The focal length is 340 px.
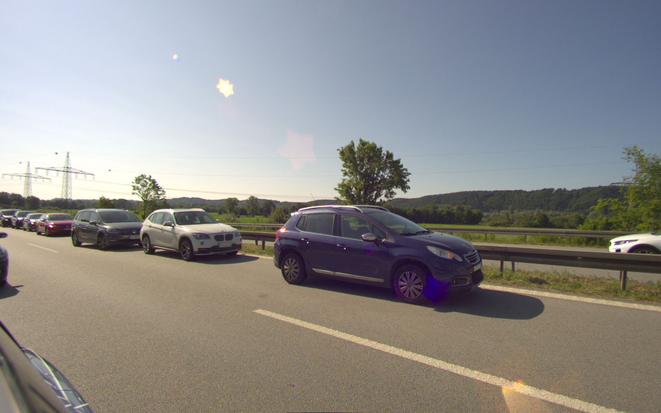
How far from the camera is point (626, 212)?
60.5ft

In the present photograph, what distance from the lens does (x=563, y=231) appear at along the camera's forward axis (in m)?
17.3

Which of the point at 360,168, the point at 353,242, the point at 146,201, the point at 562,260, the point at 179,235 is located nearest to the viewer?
the point at 353,242

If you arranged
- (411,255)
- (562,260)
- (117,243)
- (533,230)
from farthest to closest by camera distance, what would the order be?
(533,230)
(117,243)
(562,260)
(411,255)

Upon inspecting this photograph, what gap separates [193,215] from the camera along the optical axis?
11.7 metres

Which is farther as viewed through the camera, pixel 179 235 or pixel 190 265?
pixel 179 235

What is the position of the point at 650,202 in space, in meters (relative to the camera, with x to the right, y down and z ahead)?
(17.47, -0.13, 18.44)

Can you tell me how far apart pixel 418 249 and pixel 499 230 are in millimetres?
16182

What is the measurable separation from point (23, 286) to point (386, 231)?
23.9ft

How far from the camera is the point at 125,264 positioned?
9911 mm

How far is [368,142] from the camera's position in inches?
1263

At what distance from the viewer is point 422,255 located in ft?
17.1

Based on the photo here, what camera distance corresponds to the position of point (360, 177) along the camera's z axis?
34614 mm

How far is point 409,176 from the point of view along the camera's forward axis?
30.1 meters

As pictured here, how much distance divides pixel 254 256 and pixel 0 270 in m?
6.07

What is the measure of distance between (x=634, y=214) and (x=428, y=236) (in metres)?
19.6

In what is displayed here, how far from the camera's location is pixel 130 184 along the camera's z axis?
205ft

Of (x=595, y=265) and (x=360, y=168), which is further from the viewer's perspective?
(x=360, y=168)

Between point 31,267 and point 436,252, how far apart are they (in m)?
10.8

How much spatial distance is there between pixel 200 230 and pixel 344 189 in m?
20.0

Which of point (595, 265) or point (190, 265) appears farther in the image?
point (190, 265)

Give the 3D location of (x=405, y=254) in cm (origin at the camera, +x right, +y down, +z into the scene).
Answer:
(125, 75, 539)

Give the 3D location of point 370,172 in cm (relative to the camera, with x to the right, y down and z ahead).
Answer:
(393, -280, 3004)
